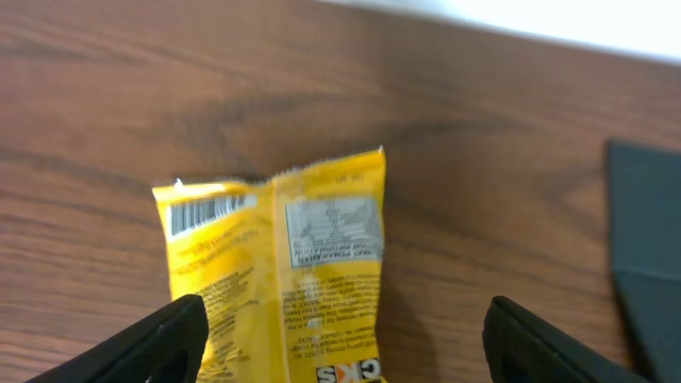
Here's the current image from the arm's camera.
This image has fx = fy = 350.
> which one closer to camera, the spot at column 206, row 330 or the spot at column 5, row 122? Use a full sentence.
From the camera's viewpoint, the closer of the spot at column 206, row 330 and the spot at column 5, row 122 is the spot at column 206, row 330.
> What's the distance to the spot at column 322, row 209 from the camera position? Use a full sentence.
The photo places the spot at column 322, row 209 at a depth of 14.5 centimeters.
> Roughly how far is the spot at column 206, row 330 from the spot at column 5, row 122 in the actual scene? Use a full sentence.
Taking depth into account, the spot at column 206, row 330 and the spot at column 5, row 122 are 17.4 centimeters apart.
